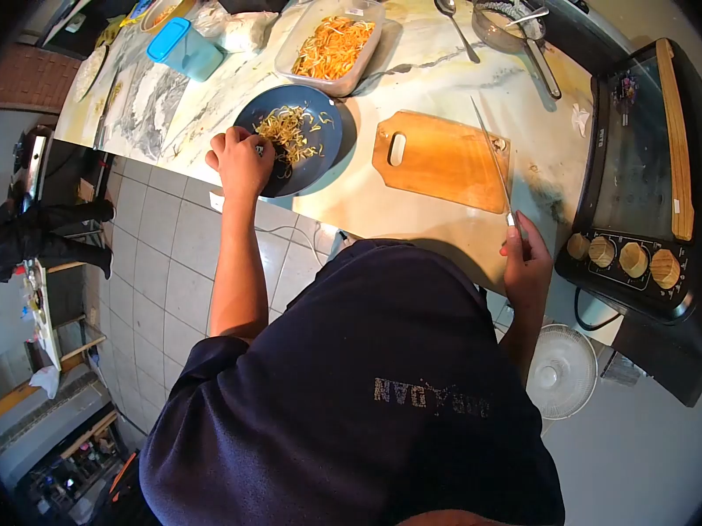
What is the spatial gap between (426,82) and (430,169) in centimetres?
17.3

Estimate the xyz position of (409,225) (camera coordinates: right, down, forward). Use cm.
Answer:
(9.8, -6.4, 44.3)

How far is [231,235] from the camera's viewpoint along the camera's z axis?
35.7 centimetres

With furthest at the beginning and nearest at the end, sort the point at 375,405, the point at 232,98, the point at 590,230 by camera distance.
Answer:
the point at 232,98, the point at 590,230, the point at 375,405

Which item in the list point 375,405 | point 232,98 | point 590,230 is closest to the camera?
point 375,405

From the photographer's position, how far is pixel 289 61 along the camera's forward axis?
38.6 cm

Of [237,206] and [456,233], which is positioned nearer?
[237,206]

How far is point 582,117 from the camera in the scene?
336 millimetres

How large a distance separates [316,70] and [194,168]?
307 millimetres

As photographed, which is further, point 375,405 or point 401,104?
point 401,104

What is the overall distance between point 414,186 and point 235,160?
278mm

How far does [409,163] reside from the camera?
40.8 centimetres

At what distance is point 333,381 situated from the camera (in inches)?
6.63

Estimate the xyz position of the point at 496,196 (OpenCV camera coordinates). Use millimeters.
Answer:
(245, -115, 399)

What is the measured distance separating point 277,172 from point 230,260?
174 mm

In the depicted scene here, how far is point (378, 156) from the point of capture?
0.41 meters

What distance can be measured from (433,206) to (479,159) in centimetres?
11.6

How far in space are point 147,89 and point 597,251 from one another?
1.02m

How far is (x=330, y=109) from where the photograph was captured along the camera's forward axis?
0.38 m

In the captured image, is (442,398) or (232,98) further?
(232,98)

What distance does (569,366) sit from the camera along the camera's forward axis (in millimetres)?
895

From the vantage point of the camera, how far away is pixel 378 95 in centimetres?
40.4

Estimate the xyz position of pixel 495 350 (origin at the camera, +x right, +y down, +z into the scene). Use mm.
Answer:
(174, 105, 280)
